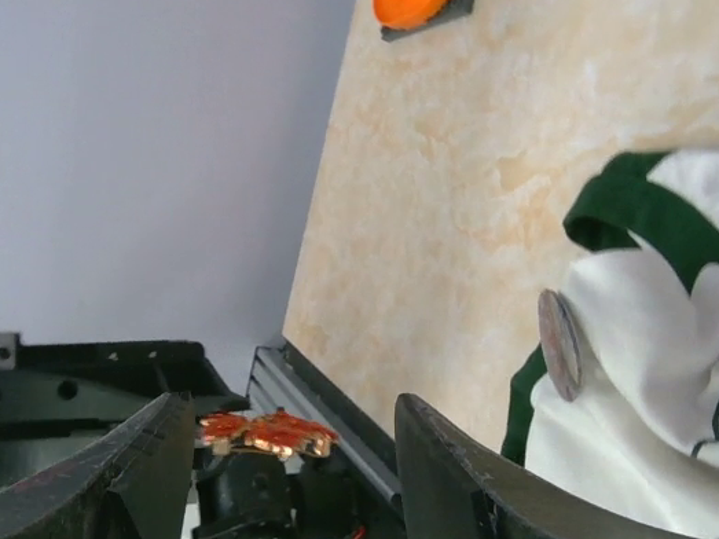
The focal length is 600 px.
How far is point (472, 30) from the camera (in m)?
0.48
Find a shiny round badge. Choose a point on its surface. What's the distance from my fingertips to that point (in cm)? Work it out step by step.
Where the fingertips would meet: at (289, 401), depth ≈ 14.9 cm
Shiny round badge: at (558, 322), depth ≈ 21.6 cm
Ahead = object depth - fingertip depth = 21.6 - 14.9 = 6.7 cm
Right of the fingertips ≈ 9.6 cm
Down from the fingertips ≈ -1.9 cm
Distance = √(ahead² + right² + down²) = √(6.7² + 9.6² + (-1.9)²) = 11.9 cm
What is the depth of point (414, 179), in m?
0.54
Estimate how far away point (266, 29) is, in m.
0.70
